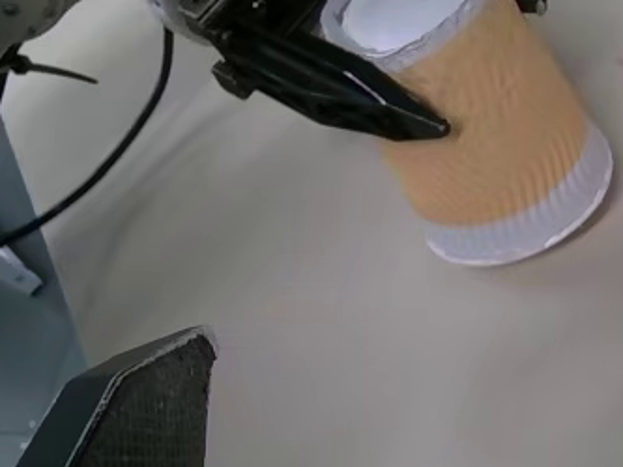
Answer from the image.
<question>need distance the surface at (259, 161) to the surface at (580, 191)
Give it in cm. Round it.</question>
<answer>16cm</answer>
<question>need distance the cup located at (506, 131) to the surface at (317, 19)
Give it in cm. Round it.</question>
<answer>7cm</answer>
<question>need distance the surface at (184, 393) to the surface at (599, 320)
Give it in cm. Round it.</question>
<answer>18cm</answer>
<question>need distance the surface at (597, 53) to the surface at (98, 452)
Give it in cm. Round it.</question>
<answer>28cm</answer>
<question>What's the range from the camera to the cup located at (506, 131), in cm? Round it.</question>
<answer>23cm</answer>
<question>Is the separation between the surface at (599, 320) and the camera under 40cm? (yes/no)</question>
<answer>yes</answer>
